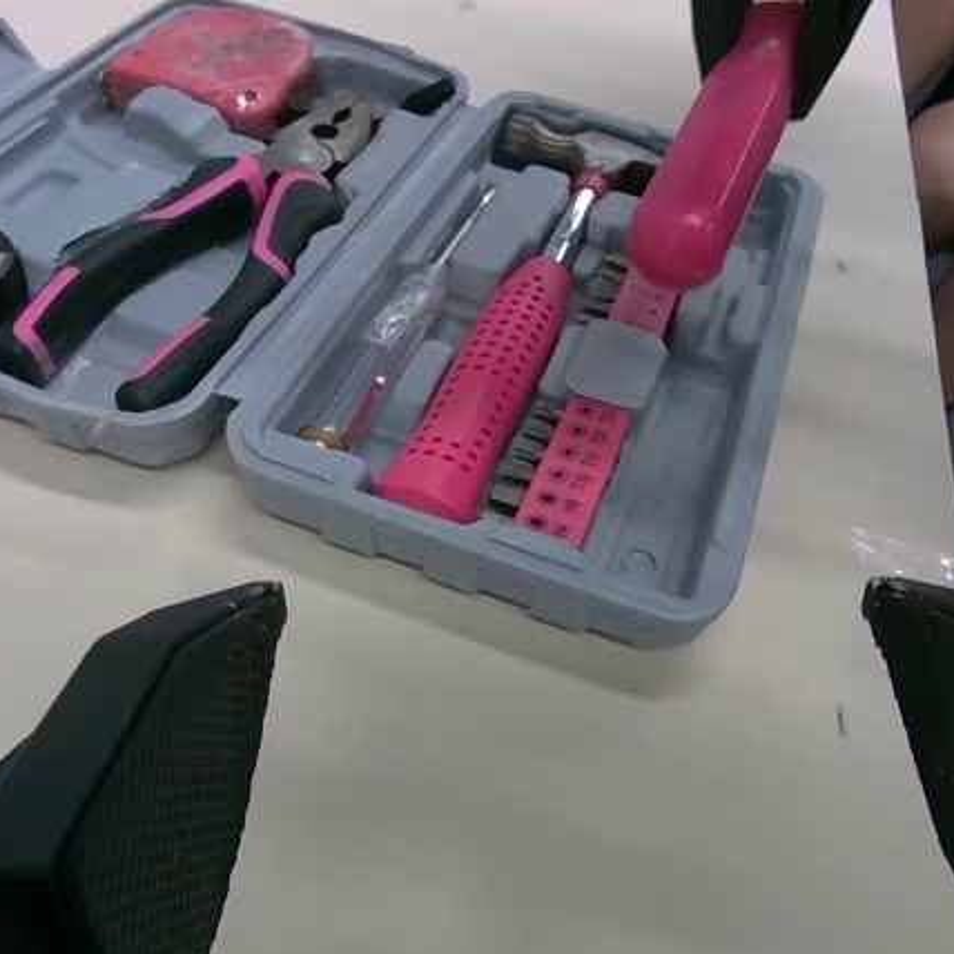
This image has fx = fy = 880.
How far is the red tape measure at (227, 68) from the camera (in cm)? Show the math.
True size ~ 5.8 cm
Opposite edges: (130, 49), (304, 84)
Size in the image = sqrt((304 - 130)**2 + (84 - 49)**2) = 177 px
Depth = focal length * true size / size in the image = 880 * 5.8 / 177 = 28.8 cm
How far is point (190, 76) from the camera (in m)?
0.279
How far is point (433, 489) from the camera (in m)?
0.186
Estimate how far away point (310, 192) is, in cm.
24.6
